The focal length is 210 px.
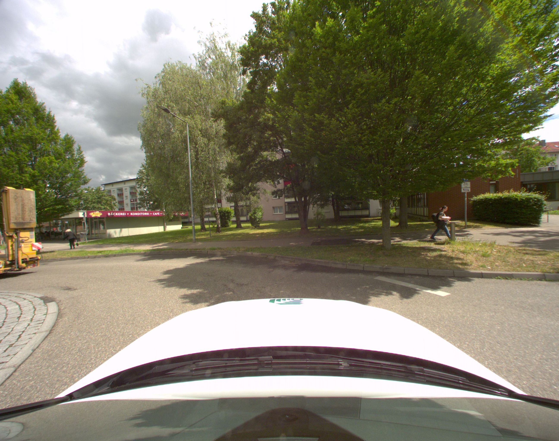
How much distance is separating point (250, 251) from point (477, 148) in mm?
8328

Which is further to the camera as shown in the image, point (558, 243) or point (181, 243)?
point (181, 243)

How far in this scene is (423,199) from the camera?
19417 mm

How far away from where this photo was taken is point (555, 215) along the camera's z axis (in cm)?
1416

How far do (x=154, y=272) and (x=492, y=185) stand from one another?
2219 cm

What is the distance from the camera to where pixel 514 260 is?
5.45 meters

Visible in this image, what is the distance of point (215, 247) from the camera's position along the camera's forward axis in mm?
11190

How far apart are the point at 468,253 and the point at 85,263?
1573cm

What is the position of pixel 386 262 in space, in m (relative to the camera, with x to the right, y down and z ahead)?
(2.96, 1.22, 6.01)

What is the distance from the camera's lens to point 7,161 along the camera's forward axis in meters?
11.5

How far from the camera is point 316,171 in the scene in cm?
797

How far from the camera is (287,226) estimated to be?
78.8 feet

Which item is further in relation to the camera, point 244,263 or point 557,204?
point 557,204

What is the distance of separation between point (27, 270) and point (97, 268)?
3.95 metres

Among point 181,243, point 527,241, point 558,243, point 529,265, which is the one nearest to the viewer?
point 529,265

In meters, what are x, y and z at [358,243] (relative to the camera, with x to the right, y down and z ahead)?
(3.43, 1.10, 9.50)

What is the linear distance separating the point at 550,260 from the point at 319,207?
24.6m

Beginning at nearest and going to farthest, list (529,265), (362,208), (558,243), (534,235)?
(529,265), (558,243), (534,235), (362,208)

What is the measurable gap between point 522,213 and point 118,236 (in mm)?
37295

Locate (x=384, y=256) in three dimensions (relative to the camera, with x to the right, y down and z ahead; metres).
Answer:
(3.23, 1.18, 6.65)

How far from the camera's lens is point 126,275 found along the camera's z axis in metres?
6.81

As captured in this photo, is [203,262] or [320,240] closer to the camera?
[203,262]

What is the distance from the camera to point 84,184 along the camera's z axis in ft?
51.3
